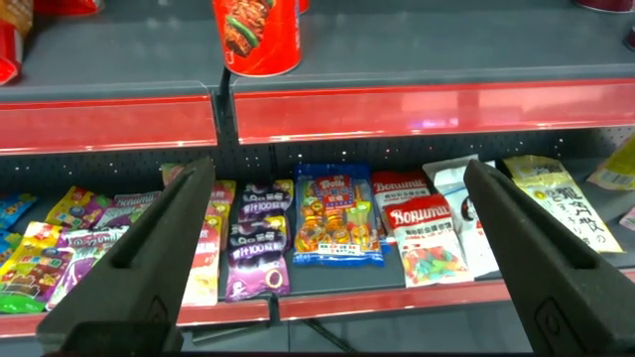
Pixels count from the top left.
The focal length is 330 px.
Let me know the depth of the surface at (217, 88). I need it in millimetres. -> Around 248 millimetres.
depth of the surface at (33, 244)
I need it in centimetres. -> The depth is 61.0 centimetres.
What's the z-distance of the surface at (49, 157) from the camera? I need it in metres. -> Somewhere near 0.656 metres.
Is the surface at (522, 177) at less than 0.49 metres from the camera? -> no
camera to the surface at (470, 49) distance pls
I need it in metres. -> The depth is 0.289 metres.
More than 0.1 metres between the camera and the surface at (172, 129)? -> yes
